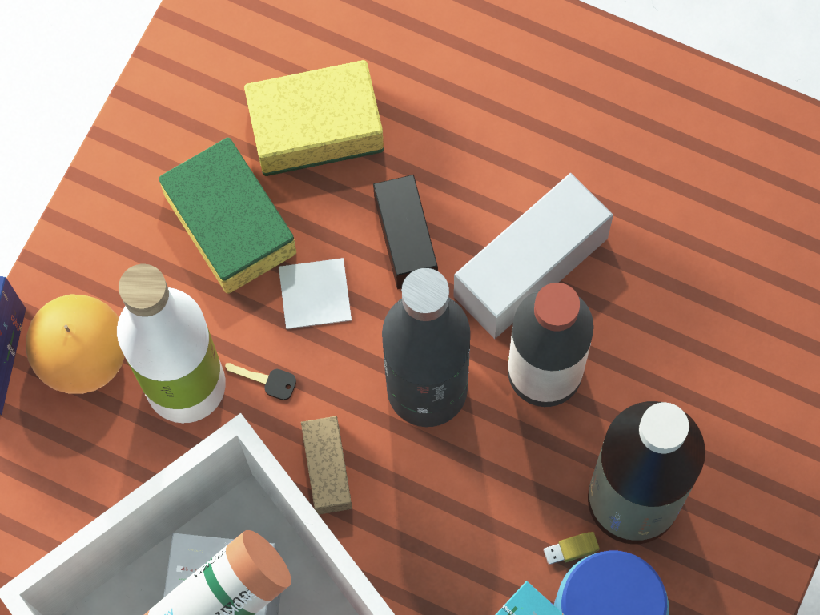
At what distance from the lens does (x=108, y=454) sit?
1.492 meters

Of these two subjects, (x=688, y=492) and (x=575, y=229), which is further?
(x=575, y=229)

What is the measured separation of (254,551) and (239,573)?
19 millimetres

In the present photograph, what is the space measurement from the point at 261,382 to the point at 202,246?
0.361ft

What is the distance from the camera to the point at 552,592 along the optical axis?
145.7 cm

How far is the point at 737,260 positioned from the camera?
1.532 m

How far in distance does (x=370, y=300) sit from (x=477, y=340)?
0.086m

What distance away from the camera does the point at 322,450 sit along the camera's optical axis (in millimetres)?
1469

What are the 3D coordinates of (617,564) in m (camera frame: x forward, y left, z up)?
(1.342, -0.137, -0.170)

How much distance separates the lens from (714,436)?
1.490 m

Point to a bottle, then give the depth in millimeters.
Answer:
(645, 472), 1306 millimeters

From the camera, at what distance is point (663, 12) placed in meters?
2.349

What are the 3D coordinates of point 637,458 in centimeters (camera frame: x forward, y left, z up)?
(130.3, -14.6, -9.7)

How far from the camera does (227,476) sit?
144.3cm

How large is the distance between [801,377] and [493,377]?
0.228 metres

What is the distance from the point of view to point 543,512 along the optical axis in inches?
58.06

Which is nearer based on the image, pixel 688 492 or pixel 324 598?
pixel 688 492

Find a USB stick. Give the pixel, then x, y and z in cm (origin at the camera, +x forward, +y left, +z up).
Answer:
[572, 548], at (145.8, -11.7, -17.3)
